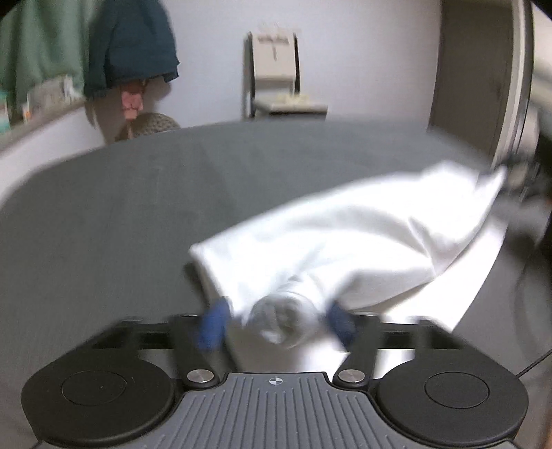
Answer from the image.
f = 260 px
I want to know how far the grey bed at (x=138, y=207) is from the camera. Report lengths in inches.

13.7

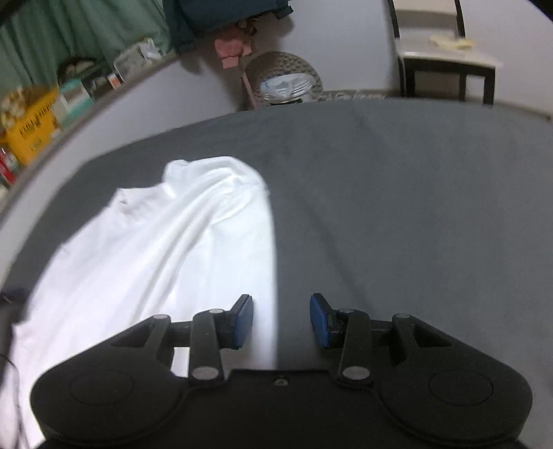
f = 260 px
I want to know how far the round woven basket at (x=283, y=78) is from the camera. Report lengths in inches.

45.9

